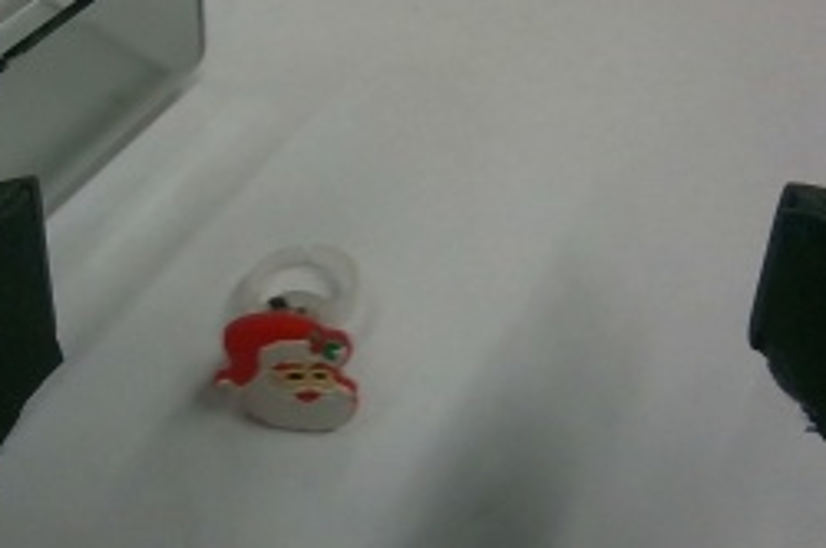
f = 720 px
1. Estimate the small Santa charm's real width, not how big it looks in the image. Answer in metres. A rough figure will do.
approx. 0.02 m
